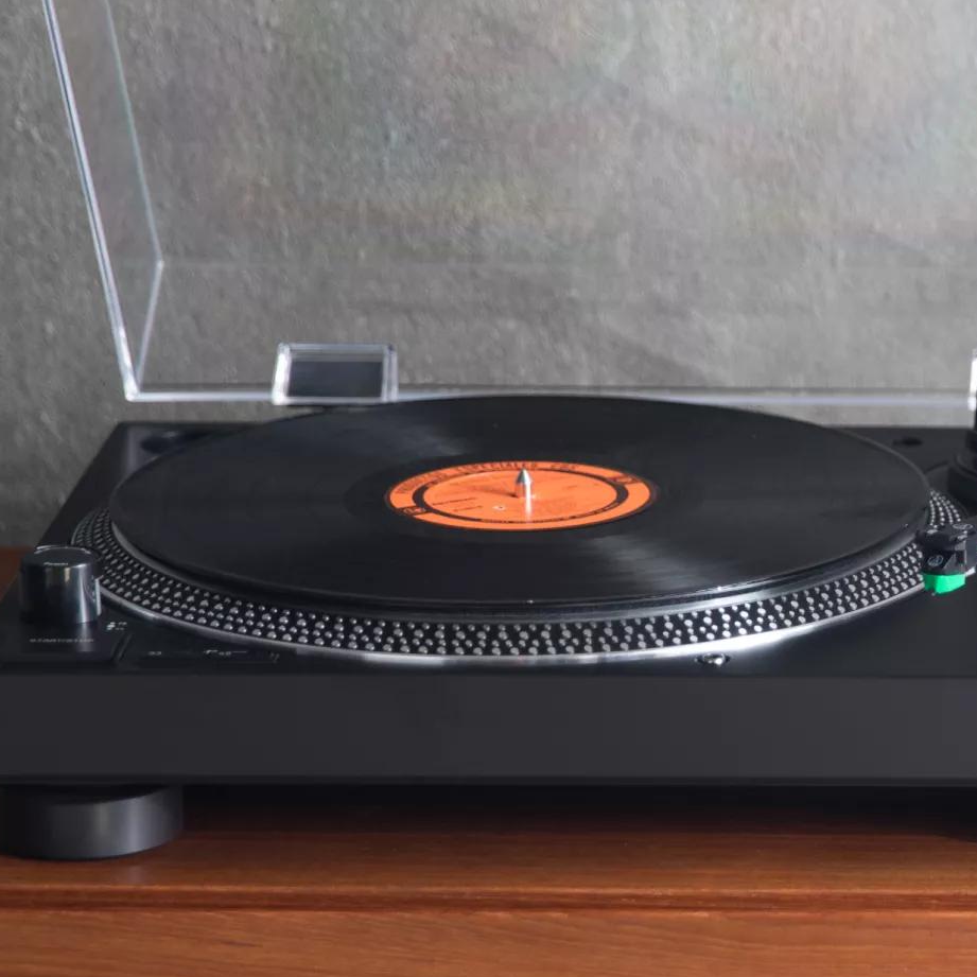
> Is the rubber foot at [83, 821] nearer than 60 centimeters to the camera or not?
no
